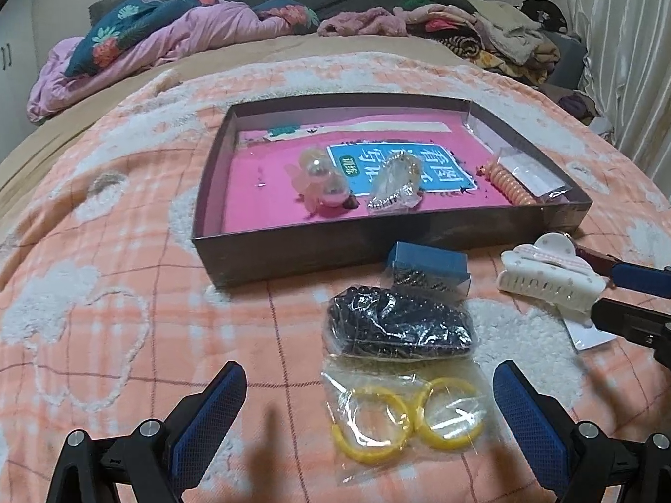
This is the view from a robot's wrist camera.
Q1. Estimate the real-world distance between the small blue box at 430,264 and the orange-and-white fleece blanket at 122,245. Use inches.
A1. 9.1 in

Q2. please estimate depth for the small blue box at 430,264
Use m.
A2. 0.154 m

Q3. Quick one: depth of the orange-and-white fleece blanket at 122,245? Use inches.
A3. 7.2 in

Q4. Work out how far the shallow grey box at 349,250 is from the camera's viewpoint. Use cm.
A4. 17.2 cm

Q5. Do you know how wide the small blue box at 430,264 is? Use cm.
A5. 2.2 cm

